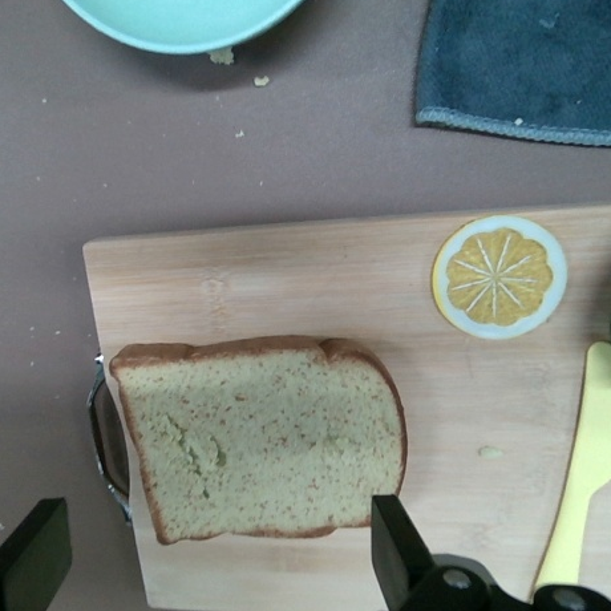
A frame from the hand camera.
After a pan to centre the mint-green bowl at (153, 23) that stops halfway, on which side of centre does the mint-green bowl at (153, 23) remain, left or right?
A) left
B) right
A
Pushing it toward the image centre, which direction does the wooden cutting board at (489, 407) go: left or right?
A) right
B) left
B
